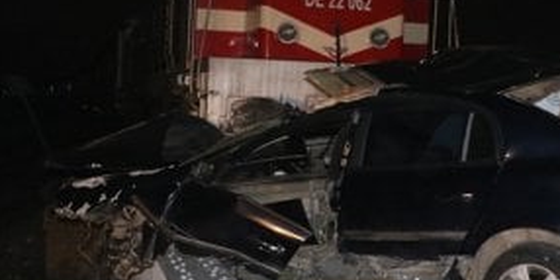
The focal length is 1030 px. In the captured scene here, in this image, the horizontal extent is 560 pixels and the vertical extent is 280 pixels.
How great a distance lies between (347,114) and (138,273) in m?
1.68

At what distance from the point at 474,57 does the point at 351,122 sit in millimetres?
1637

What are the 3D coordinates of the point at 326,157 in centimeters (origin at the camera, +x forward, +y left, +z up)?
(689, -31, -12)

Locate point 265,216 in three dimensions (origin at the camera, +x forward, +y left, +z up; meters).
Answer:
(6.08, 0.08, -0.44)

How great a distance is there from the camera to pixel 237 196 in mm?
6207

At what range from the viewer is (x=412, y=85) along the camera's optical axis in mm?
7497

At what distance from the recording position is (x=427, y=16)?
1203 centimetres

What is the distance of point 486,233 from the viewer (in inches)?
231

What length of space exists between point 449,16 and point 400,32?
575 mm

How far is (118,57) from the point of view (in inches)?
788

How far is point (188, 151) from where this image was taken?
7884 millimetres

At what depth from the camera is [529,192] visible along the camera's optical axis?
5.73m

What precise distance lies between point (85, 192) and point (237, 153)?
1212 mm

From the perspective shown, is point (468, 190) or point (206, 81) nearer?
point (468, 190)

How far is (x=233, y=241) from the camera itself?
6.12m

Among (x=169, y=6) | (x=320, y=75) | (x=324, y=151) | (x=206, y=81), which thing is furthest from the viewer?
(x=169, y=6)

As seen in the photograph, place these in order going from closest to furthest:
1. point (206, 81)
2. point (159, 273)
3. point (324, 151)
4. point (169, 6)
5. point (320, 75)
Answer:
1. point (159, 273)
2. point (324, 151)
3. point (320, 75)
4. point (206, 81)
5. point (169, 6)

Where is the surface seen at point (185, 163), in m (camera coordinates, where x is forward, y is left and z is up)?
(6.68, 0.60, -0.15)

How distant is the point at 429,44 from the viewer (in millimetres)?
11907

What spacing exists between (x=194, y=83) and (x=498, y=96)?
6.19m

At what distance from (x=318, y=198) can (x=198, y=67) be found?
5.35m

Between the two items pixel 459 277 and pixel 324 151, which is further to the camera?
pixel 324 151

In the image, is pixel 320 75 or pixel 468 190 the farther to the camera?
pixel 320 75
